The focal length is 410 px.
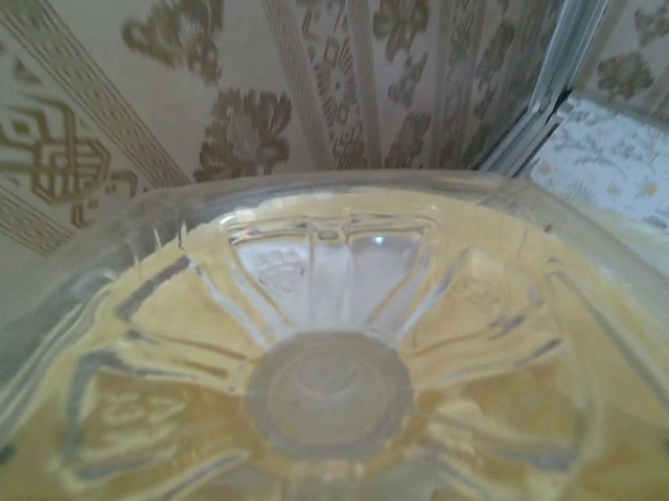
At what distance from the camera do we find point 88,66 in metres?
0.14

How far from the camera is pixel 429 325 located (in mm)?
150

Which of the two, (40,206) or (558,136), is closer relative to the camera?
(40,206)

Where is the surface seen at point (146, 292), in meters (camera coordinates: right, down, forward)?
(-0.064, 0.014, 0.135)

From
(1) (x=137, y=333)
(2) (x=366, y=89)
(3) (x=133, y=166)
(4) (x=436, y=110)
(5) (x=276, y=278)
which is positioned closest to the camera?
(1) (x=137, y=333)

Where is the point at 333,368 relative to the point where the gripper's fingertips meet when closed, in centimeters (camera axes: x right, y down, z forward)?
(-0.3, 0.9, 5.6)

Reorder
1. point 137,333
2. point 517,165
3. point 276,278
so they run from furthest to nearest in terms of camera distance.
point 517,165
point 276,278
point 137,333

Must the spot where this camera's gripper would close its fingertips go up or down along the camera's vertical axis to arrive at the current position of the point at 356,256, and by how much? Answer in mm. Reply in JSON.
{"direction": "up", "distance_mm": 32}

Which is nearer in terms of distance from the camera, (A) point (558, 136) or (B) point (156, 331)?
(B) point (156, 331)

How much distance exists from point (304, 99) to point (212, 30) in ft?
0.24

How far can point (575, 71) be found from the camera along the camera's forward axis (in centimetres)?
56.3

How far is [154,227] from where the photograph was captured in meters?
0.14

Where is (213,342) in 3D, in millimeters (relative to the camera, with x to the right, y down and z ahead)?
(-44, 32, 142)

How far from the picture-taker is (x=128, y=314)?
0.13 metres

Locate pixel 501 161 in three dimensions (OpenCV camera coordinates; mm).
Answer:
(225, -124, 558)

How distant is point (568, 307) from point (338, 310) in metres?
0.08

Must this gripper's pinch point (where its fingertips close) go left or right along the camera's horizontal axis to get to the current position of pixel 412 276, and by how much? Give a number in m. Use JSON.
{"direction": "right", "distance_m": 0.026}

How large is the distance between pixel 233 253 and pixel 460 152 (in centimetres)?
41.6

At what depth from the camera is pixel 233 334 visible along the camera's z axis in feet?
0.48

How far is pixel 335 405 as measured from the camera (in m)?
0.14

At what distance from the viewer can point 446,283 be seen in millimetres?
150

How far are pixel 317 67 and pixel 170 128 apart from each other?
0.301 ft

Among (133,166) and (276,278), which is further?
(133,166)

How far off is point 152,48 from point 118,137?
0.122 ft

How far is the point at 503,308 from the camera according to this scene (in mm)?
143

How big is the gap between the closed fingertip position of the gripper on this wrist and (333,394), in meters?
0.05

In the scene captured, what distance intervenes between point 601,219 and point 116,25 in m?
0.52
